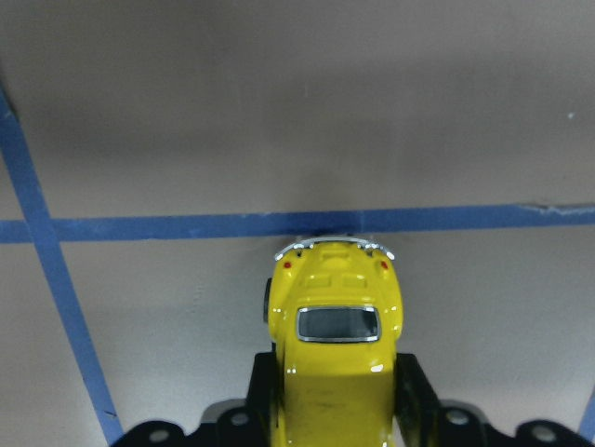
The distance between the lens and the spot at 201,41 is 14.1 centimetres.
The car @ 335,354 is at a depth of 12.9 centimetres.
Along the depth axis, the spot at 75,416 lies beyond the spot at 393,29 by 8.4 centimetres.
In camera coordinates, the spot at 409,324 has a depth of 19.6 centimetres.
distance from the spot at 409,324 to the car @ 335,354 is roughly 7.7 centimetres
The spot at 146,329 and the spot at 271,82 differ in depth, and the closer of them is the spot at 271,82.
The 3D distance between the spot at 201,41 and the spot at 271,82 comes to 2.6 centimetres.
